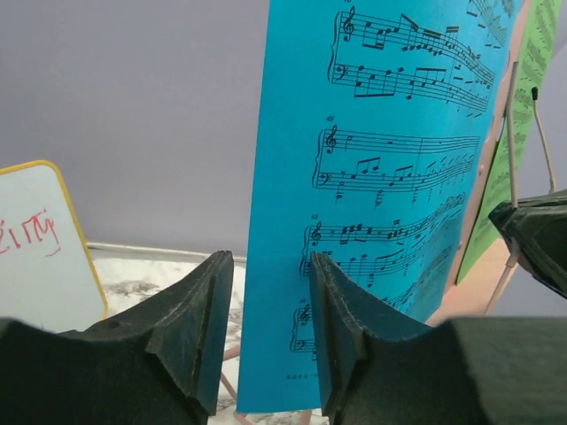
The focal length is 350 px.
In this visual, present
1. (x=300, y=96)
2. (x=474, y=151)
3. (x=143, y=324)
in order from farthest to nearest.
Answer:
1. (x=474, y=151)
2. (x=300, y=96)
3. (x=143, y=324)

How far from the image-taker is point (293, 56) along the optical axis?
4.87 inches

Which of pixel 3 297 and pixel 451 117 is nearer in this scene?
pixel 451 117

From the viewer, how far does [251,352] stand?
15.5cm

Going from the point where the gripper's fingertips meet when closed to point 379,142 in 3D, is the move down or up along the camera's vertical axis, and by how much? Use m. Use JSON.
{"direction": "up", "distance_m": 0.050}

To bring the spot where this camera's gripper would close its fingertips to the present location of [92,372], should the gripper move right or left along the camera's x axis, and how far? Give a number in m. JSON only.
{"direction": "left", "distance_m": 0.021}

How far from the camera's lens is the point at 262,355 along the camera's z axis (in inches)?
6.19

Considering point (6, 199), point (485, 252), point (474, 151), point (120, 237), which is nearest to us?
point (474, 151)

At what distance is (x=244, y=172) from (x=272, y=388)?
0.603 m

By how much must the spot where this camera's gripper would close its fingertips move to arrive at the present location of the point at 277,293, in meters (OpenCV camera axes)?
(0.003, 0.014, -0.001)

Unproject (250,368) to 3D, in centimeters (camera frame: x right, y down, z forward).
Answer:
(-1.7, 7.0, 16.0)

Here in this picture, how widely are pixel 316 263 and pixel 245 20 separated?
1.691 ft

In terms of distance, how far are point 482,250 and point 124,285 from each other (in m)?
0.627

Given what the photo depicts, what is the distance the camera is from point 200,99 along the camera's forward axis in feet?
1.958

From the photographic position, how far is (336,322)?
0.096m

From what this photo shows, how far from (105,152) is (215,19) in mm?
297

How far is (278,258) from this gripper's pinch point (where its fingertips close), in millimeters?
7

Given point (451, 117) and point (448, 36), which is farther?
point (451, 117)

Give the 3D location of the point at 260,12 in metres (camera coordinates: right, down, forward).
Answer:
(-0.040, -0.316, 0.533)

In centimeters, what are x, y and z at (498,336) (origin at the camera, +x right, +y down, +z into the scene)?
(2.0, 1.1, 3.3)

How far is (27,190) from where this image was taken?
1.536 ft

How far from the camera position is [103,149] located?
1.990 feet

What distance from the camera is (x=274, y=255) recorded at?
143 millimetres

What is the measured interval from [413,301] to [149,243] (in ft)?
2.292

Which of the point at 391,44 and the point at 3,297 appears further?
the point at 3,297

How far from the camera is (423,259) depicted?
202mm

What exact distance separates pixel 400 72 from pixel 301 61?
0.042 meters
